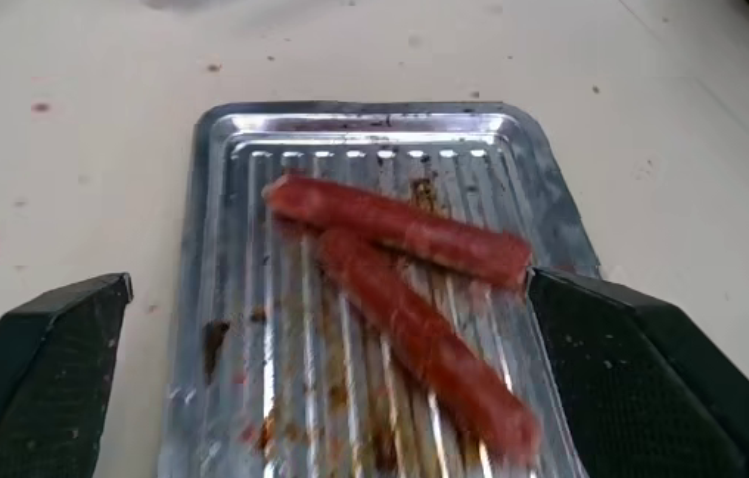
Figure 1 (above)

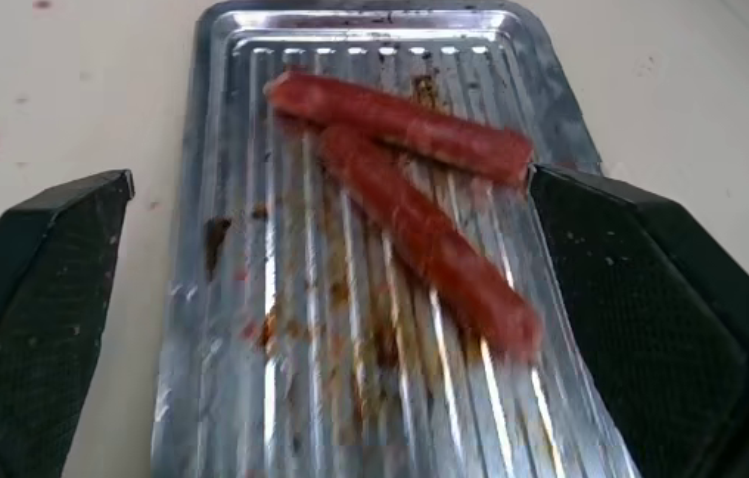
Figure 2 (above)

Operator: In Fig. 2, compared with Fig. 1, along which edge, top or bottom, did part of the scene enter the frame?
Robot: Bottom
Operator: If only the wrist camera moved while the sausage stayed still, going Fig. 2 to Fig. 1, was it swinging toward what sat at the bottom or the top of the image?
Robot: The top
